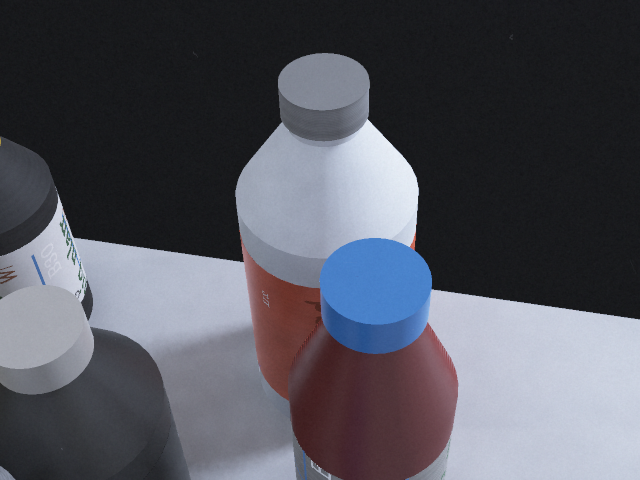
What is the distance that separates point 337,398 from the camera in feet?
0.84

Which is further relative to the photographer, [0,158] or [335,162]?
[0,158]

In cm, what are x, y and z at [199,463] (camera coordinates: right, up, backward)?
(-5.2, -9.6, -38.6)

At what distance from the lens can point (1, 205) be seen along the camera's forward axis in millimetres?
363

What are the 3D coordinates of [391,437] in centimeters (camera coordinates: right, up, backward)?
(2.0, -5.6, -25.7)

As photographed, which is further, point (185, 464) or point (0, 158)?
point (0, 158)

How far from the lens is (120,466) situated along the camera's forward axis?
0.28 metres

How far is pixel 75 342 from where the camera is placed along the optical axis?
25.5 centimetres

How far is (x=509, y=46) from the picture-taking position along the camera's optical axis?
746mm

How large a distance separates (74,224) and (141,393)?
0.80 metres

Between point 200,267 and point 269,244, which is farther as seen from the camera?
point 200,267

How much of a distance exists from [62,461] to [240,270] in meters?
0.20

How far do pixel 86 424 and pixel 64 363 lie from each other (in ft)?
0.08

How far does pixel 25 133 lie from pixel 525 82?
0.52 m

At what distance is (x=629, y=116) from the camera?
0.77 m

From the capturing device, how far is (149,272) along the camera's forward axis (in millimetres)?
458

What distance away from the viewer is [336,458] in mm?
266
